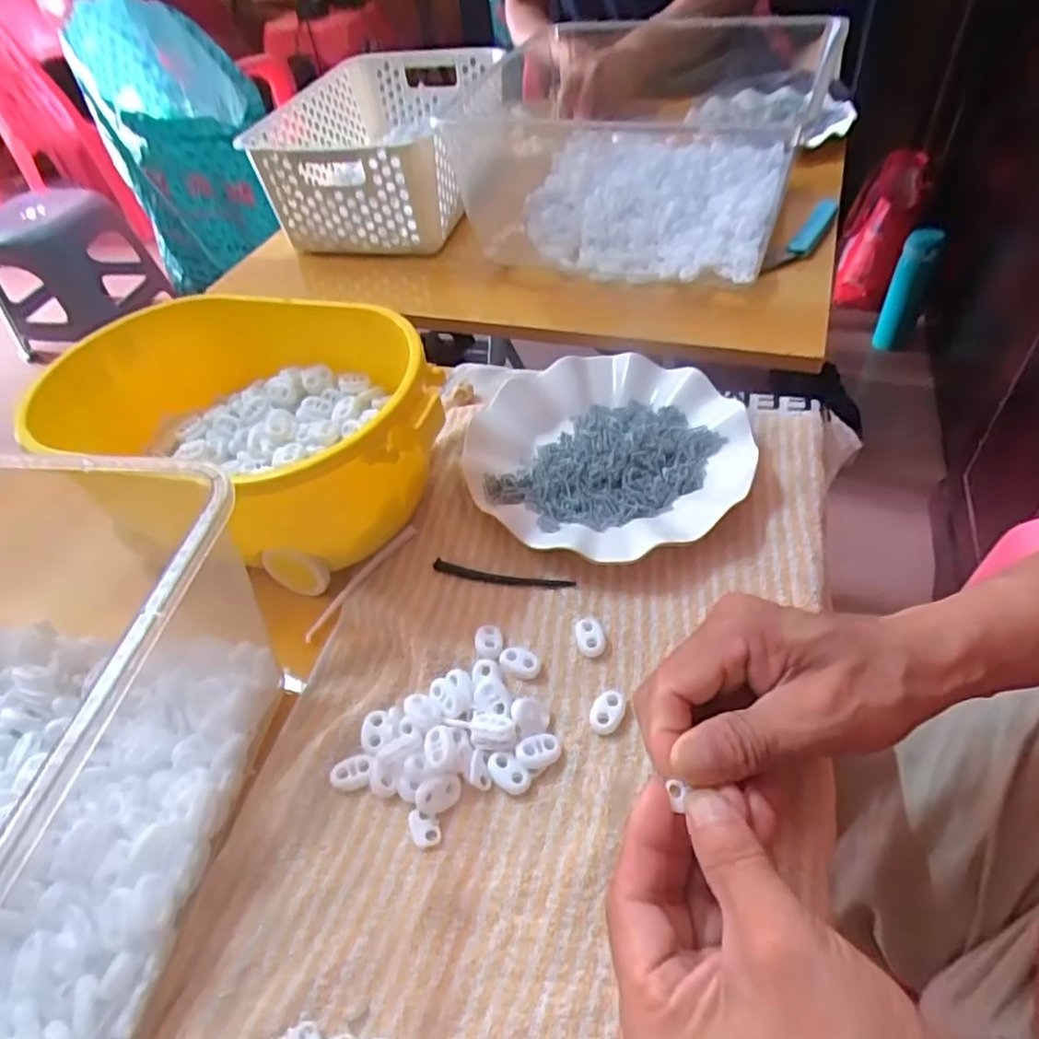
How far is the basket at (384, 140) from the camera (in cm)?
75.0
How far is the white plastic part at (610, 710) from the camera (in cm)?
32.9
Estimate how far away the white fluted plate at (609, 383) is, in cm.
44.1
